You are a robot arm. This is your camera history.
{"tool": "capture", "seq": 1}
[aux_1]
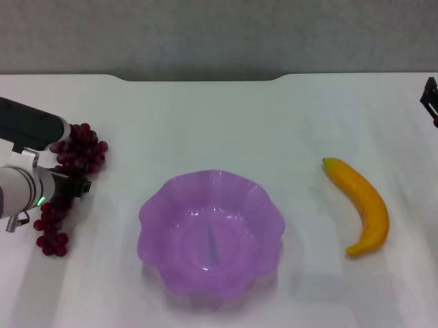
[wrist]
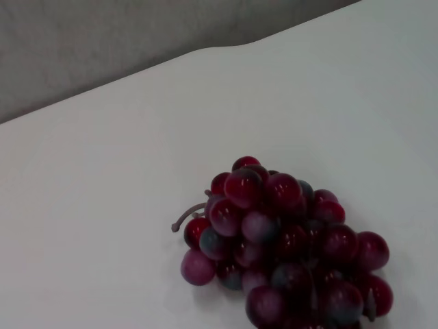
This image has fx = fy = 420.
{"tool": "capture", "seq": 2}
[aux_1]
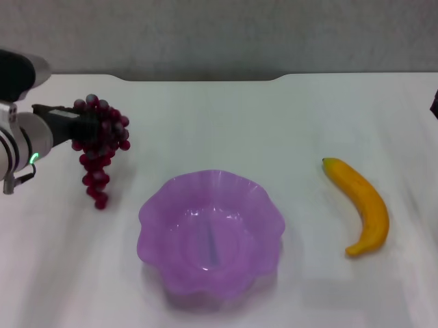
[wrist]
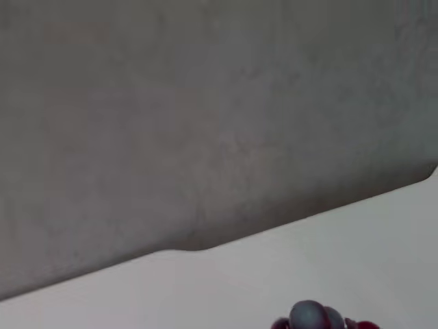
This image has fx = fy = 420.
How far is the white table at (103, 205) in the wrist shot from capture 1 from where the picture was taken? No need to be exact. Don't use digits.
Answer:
twenty-six centimetres
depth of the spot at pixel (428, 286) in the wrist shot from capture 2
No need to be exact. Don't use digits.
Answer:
thirty-seven centimetres
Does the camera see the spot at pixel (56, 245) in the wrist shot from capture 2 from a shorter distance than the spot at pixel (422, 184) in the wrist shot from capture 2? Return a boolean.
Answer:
true
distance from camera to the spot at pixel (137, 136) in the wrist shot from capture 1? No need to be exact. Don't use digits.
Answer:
thirty centimetres
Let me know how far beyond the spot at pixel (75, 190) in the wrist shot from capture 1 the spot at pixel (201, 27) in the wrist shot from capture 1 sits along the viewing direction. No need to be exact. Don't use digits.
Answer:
nine centimetres
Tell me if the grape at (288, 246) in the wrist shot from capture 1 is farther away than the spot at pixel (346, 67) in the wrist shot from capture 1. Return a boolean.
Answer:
false
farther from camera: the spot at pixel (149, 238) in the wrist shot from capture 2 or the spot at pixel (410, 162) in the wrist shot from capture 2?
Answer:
the spot at pixel (410, 162) in the wrist shot from capture 2
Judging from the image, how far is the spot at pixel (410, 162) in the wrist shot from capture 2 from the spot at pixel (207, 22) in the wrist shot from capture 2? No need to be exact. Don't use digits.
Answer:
thirty-three centimetres
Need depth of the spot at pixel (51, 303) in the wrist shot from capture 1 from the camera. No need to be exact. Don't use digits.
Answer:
twenty-three centimetres
